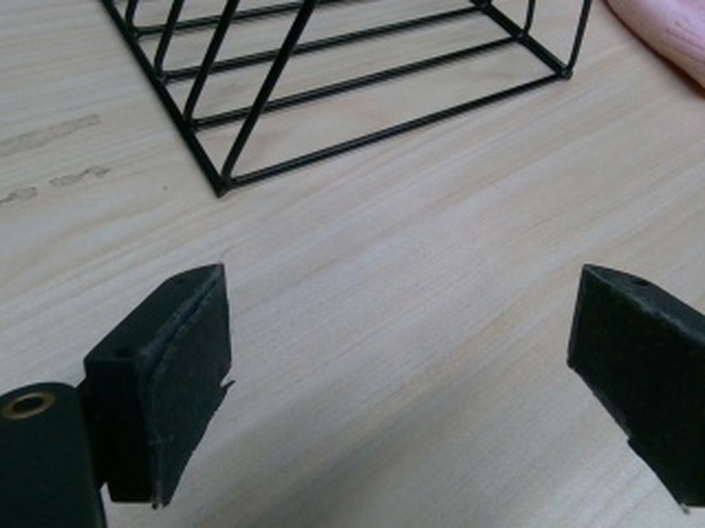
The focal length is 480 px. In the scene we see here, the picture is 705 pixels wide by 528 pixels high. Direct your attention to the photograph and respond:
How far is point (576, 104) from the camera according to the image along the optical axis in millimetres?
239

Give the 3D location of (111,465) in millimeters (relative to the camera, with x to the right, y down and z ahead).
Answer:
(-34, 29, 68)

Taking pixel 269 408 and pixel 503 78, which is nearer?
pixel 269 408

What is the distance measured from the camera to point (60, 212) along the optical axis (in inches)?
6.29

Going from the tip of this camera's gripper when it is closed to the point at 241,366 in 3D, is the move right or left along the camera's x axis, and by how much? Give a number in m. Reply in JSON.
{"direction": "left", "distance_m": 0.044}

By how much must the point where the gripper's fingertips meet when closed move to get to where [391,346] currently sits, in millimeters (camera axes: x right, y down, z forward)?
(1, 19, 39)

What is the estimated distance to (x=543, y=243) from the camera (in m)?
0.185

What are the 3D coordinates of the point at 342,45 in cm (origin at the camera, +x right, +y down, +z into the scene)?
(-0.5, -10.8, 23.4)

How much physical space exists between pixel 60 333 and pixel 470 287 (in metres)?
0.131

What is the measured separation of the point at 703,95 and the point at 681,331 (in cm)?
26.3

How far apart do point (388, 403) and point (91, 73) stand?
0.176m

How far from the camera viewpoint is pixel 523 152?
0.212m

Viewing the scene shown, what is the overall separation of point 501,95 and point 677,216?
0.315ft

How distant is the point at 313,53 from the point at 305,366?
6.10 inches

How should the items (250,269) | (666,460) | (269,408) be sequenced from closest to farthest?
(666,460) → (269,408) → (250,269)

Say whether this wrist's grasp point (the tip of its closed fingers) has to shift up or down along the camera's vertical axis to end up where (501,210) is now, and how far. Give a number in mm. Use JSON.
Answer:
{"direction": "up", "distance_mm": 29}

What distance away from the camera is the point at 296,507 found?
12.4 cm

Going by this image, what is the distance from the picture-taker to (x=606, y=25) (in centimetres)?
28.9

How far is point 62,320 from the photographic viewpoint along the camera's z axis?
141 millimetres

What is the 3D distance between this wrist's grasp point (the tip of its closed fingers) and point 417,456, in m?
0.053

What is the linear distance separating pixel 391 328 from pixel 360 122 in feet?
0.319

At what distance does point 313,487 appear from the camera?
127 millimetres

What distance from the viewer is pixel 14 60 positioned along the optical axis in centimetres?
19.3

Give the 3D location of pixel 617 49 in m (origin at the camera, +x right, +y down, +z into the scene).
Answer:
(0.155, -0.125, 0.275)

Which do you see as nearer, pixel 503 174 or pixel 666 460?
pixel 666 460

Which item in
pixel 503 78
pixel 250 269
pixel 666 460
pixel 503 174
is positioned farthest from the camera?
pixel 503 78

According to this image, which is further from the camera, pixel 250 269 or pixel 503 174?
pixel 503 174
